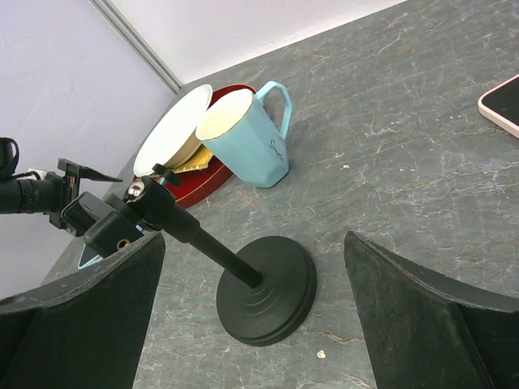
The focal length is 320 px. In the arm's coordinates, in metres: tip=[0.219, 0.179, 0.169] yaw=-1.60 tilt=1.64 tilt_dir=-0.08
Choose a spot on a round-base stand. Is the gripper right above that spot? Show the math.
Round-base stand: pixel (260, 315)
Going straight down, the gripper lands at: (366, 343)
Error right in the picture ≈ -0.084 m
Error up in the picture ≈ 0.038 m
Picture right, in the arm's axes = (cos(yaw), sin(yaw)) = (cos(-1.60), sin(-1.60)) = (-0.029, -1.000)
Picture up, in the arm's axes = (-sin(yaw), cos(yaw)) = (1.000, -0.029)
Move = error right · picture right + error up · picture up = -0.084 · (-0.029, -1.000) + 0.038 · (1.000, -0.029) = (0.040, 0.083) m
Target = tip + move = (0.219, 0.179) + (0.040, 0.083) = (0.259, 0.262) m
Distance to move = √(0.040² + 0.083²) = 0.092 m
Lined up (within 0.02 m)? 0.092 ≥ 0.02, so no
